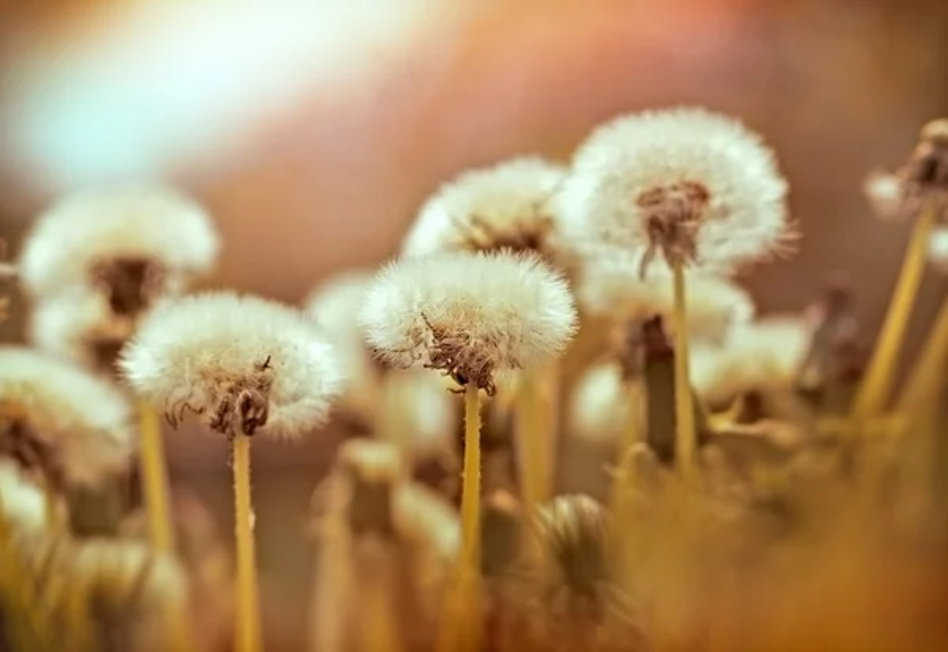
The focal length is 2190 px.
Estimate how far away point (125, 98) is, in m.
0.530
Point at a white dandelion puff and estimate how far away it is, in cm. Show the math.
Position in the image: (677, 190)
Edge pixels: (566, 180), (784, 202)
Span in pixels = sqrt((784 - 566)^2 + (202 - 180)^2) = 219 px
Physical span ≈ 4.1 cm
Distance from the camera = focal length * physical span / span in pixels = 2190 * 4.1 / 219 = 41.0 cm
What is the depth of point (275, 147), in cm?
53.7
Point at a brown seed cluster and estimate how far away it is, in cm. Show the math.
Position in the image: (234, 403)
Edge pixels: (171, 425), (272, 385)
Span in pixels = sqrt((272 - 171)^2 + (425 - 385)^2) = 109 px
Physical span ≈ 1.9 cm
Distance from the camera = focal length * physical span / span in pixels = 2190 * 1.9 / 109 = 38.2 cm
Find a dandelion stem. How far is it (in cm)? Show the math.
Position in the image: (683, 381)
Edge pixels: (677, 261), (686, 475)
Span in pixels = sqrt((686 - 677)^2 + (475 - 261)^2) = 214 px
Physical span ≈ 4.1 cm
Distance from the camera = focal length * physical span / span in pixels = 2190 * 4.1 / 214 = 42.0 cm
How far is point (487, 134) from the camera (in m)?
0.517
